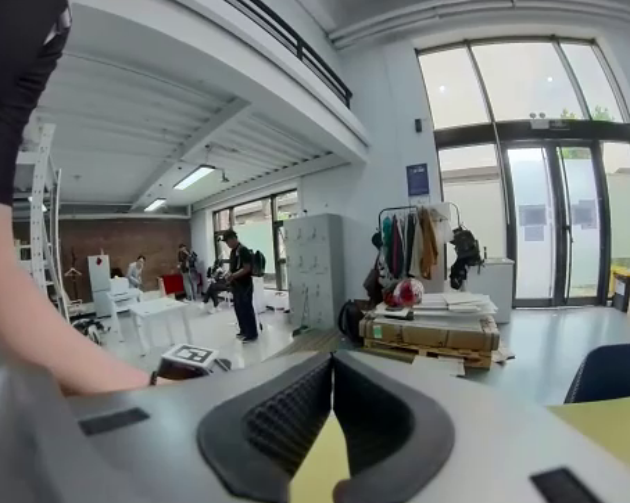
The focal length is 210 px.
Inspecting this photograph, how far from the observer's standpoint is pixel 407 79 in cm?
250.2

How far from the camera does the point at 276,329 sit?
10.875ft

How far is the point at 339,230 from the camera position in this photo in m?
3.216

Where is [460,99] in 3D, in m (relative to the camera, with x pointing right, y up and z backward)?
(2.123, 2.323, -2.310)

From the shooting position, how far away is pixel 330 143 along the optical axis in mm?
2375

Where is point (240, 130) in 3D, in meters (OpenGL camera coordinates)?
(-0.954, 1.512, -2.395)

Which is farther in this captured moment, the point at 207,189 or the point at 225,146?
the point at 207,189

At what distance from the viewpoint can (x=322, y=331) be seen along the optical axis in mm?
2861

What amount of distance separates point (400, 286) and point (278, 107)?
2.009 m

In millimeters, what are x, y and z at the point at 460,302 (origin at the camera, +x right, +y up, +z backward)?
(1269, -457, -1572)

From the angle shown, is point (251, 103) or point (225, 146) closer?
point (251, 103)

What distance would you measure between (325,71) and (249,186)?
8.868 ft

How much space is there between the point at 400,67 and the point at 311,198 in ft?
8.789

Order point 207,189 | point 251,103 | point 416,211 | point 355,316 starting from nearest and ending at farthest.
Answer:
point 251,103
point 355,316
point 416,211
point 207,189

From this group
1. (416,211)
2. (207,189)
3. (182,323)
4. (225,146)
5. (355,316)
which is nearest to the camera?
(355,316)

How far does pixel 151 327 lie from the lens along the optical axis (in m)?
3.257

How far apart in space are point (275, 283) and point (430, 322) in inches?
142.88

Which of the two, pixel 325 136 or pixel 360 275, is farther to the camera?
pixel 360 275

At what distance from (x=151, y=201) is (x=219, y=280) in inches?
112.60

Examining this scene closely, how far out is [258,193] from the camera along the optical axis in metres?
4.620

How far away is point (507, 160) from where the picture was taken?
2061 mm

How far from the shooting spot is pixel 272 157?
3.297m

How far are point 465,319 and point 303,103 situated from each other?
245.5 cm
